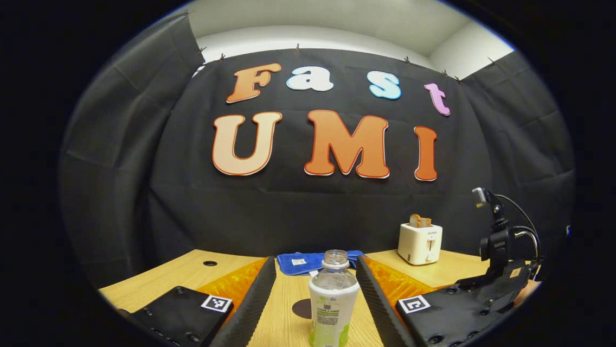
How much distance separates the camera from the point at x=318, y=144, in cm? Depth: 65.0 cm.
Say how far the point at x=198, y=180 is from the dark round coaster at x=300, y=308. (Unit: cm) roughly 60.6 cm
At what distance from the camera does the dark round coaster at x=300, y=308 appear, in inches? Somewhere near 10.4 in.
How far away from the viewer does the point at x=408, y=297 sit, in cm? Estimated at 6.2 cm.
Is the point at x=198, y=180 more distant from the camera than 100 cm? No
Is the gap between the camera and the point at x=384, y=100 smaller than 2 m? Yes
